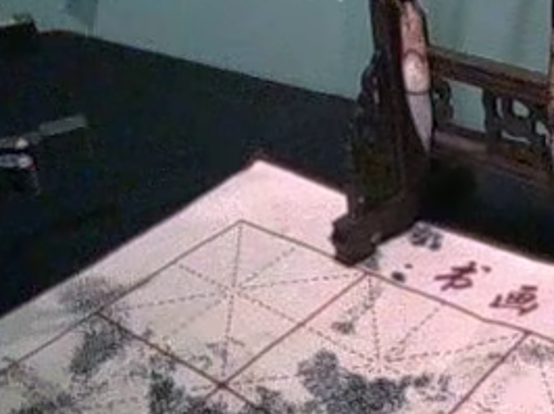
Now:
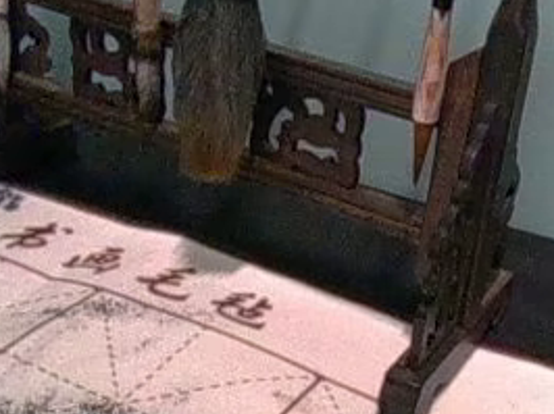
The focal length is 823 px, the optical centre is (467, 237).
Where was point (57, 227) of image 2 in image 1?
[477, 266]
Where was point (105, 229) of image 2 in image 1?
[516, 266]
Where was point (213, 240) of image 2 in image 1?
out of view
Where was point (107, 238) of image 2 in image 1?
[520, 275]
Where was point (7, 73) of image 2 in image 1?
[430, 138]
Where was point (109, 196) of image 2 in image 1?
[512, 229]
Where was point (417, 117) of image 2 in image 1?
out of view
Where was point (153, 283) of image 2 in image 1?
out of view
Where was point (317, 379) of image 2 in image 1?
out of view
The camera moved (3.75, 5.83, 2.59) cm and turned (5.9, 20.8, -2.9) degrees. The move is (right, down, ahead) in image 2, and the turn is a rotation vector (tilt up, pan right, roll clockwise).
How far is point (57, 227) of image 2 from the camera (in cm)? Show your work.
Match in image 1: (477, 266)
Lens distortion: small
Without the rotation = (477, 266) rotated by (-5.9, -20.8, 2.9) degrees = (160, 350)
Shift in y = 350 − 227 = 123 px
Pixels from centre = 350 − 237 = 113 px
Depth = (focal length × move down − pixels from centre × move ahead) ÷ shift = (823 × 5.83 − 113 × 2.59) ÷ 123 = (4798.09 − 292.67) ÷ 123 = 4505.42 ÷ 123 = 36.6 cm
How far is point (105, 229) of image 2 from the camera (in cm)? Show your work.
Match in image 1: (516, 266)
Lens distortion: small
Without the rotation = (516, 266) rotated by (-5.9, -20.8, 2.9) degrees = (204, 350)
Shift in y = 350 − 229 = 121 px
Pixels from centre = 350 − 237 = 113 px
Depth = (focal length × move down − pixels from centre × move ahead) ÷ shift = (823 × 5.83 − 113 × 2.59) ÷ 121 = (4798.09 − 292.67) ÷ 121 = 4505.42 ÷ 121 = 37.2 cm
